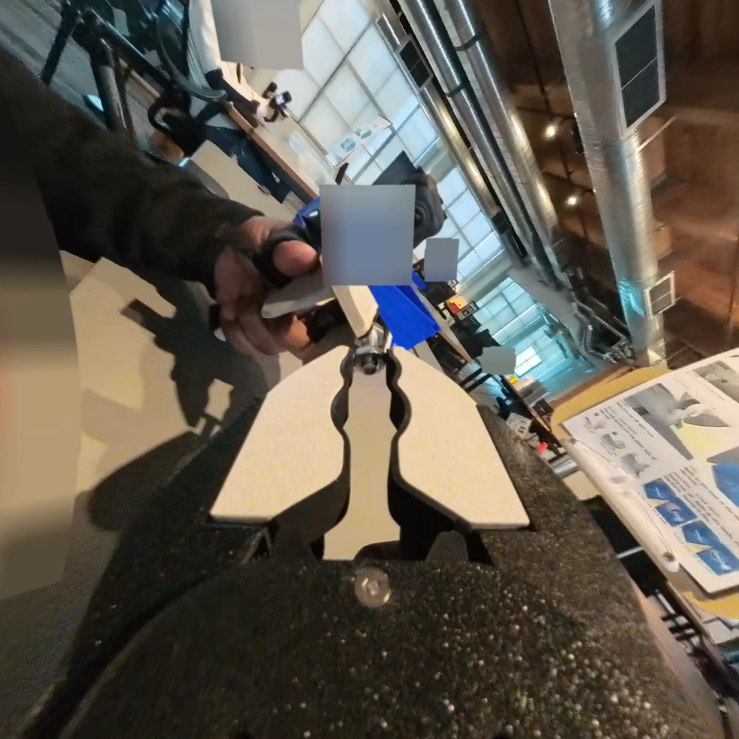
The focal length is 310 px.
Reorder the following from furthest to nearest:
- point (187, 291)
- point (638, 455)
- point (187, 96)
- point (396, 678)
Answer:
point (187, 96), point (638, 455), point (187, 291), point (396, 678)

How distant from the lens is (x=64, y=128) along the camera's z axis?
210mm

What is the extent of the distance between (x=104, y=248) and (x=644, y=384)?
2.540 ft

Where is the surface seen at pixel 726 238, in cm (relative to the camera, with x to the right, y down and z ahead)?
(333.5, -122.1, 289.6)

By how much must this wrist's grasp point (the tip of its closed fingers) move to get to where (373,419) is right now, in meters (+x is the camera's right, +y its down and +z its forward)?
(0.005, 0.072, 0.240)

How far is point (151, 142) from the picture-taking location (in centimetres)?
189.9

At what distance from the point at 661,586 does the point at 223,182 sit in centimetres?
362.3

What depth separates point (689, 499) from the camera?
1.487ft

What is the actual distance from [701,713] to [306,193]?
8.525 feet

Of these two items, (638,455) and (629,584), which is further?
(638,455)

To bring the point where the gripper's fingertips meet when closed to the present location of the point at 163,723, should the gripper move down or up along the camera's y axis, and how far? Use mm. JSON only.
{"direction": "down", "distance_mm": 52}

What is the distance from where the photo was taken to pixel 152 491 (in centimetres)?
15.3

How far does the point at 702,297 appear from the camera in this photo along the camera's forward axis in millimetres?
3829

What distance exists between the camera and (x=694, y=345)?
4.645 m

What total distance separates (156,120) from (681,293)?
572.5cm

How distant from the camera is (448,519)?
0.063 meters

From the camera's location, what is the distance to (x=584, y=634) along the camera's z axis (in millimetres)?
44

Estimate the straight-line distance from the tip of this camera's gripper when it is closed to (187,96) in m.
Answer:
2.188

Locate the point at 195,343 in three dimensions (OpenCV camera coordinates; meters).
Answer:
(-0.134, -0.020, 0.239)

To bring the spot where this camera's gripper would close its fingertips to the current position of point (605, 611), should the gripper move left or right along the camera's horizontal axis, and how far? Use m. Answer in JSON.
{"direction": "right", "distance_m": 0.038}

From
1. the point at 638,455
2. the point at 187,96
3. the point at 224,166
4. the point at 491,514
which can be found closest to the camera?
the point at 491,514

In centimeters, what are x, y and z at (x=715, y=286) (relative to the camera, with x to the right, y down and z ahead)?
(420.9, -101.0, 377.4)

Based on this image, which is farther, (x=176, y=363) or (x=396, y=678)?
(x=176, y=363)

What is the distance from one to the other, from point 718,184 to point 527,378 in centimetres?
270.1

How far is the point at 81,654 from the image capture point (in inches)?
1.76

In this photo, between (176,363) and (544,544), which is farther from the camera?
(176,363)

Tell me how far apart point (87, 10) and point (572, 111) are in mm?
4854
